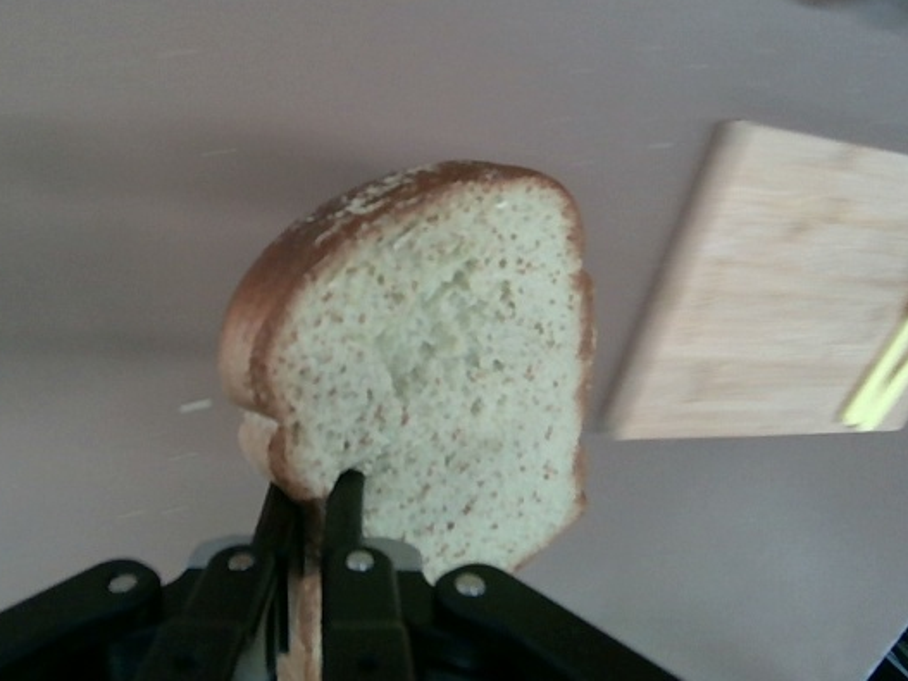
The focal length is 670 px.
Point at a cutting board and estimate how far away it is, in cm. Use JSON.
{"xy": [783, 293], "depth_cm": 48.1}
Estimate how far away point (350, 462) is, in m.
0.149
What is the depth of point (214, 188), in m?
0.340
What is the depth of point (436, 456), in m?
0.166
